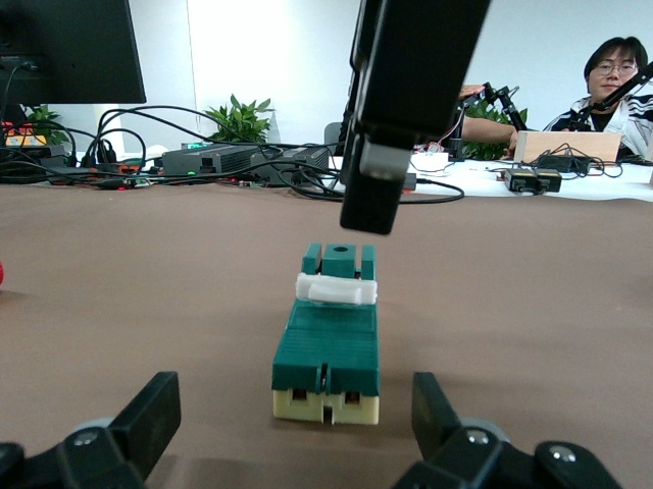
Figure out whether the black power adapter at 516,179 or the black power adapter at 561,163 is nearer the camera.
black power adapter at 516,179
